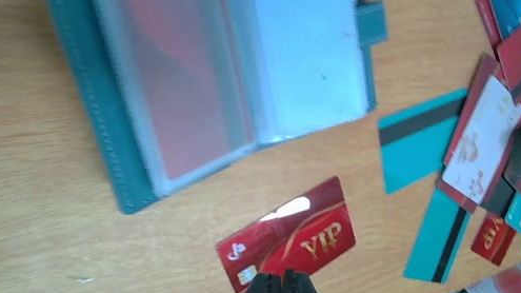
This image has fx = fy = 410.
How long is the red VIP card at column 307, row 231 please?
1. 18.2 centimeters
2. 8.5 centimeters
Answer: 2. 8.5 centimeters
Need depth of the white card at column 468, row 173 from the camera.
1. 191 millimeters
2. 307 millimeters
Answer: 2. 307 millimeters
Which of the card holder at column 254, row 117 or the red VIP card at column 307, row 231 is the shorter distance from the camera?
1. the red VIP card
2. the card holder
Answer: 2. the card holder
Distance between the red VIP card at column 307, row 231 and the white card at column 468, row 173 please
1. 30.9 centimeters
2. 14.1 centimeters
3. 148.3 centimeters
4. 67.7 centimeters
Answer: 2. 14.1 centimeters
